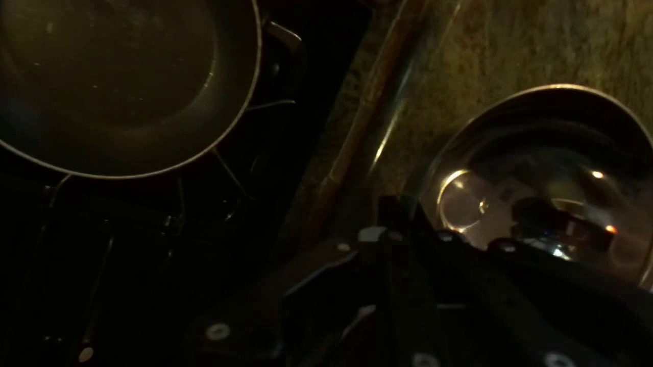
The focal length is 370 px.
(1) Find the real distance, not the image one, between the black pan seen at (x=118, y=76) and the countertop seen at (x=490, y=55).
[A] 29 cm
[B] 51 cm
Solution: A
(2) Say how far the silver bowl seen at (x=552, y=153) is from the surface at (x=120, y=60).
[A] 60 cm
[B] 30 cm
[C] 118 cm
[D] 15 cm
Solution: B
(3) Determine whether the countertop seen at (x=490, y=55) is located at a distance greater than 20 cm from the camera.
[A] Yes
[B] No
Solution: A
(4) how far apart the surface at (x=446, y=84) and the surface at (x=503, y=252)
[A] 19 cm
[B] 12 cm
[C] 31 cm
[D] 49 cm
Solution: A
(5) depth from camera for the black pan seen at (x=118, y=76)
[A] 133 cm
[B] 281 cm
[C] 30 cm
[D] 63 cm
Solution: C
(6) From the camera's point of view, how much farther is the surface at (x=239, y=187) than the surface at (x=67, y=162)?
[A] 18 cm
[B] 6 cm
[C] 10 cm
Solution: C
